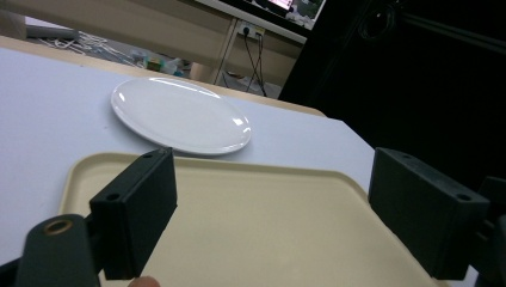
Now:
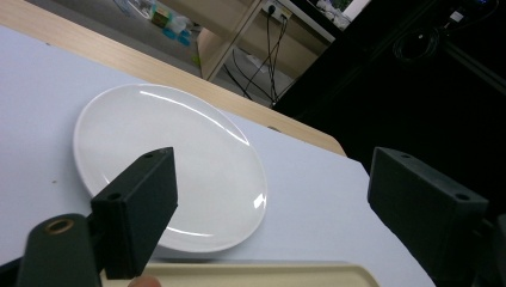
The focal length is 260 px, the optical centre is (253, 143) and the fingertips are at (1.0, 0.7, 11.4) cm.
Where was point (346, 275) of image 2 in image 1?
[329, 179]
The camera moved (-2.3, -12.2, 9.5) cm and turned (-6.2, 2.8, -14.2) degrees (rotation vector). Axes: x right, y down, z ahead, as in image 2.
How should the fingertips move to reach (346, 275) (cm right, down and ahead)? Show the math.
Match in image 1: (329, 179)
Lens distortion: small
With the camera's turn undone = (329, 179) rotated by (6.2, -2.8, 14.2) degrees = (307, 166)
Parallax in y = 166 - 275 = -109 px
Pixels from centre = 166 - 143 = 23 px
Depth = (focal length * move down - pixels from centre * move ahead) / parallax = (260 * (-12.2) - 23 * 9.5) / (-109) = (-3172 - 218.5) / (-109) = -3390.5 / (-109) = 31.1 cm
Right of the camera ≈ 11.3 cm
Down from the camera ≈ 15.9 cm
Offset = (right, down, depth) - fingertips = (11.3, 15.9, 31.1) - (1.0, 0.7, 11.4) = (10.3, 15.2, 19.7) cm
Would the fingertips close on that exact spot? no
